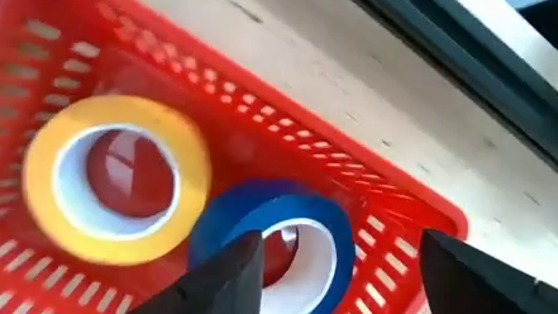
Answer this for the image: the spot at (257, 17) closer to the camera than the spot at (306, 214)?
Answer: No
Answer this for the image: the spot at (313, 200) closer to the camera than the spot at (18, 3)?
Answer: No
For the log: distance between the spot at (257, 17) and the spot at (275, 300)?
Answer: Approx. 11.7 cm
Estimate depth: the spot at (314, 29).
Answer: Approx. 17.5 cm
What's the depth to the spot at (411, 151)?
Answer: Approx. 18.5 cm
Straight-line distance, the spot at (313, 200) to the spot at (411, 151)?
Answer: Approx. 6.3 cm
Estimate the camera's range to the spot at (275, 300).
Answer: Approx. 16.4 cm
